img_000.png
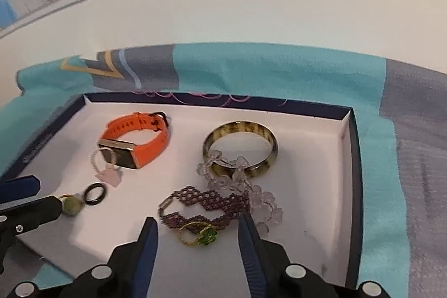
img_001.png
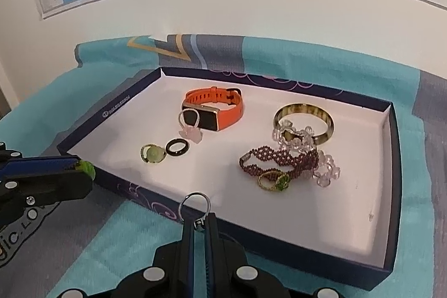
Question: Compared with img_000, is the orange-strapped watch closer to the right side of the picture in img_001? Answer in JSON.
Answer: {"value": "yes"}

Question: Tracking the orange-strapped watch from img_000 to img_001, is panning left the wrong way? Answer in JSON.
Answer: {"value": "yes"}

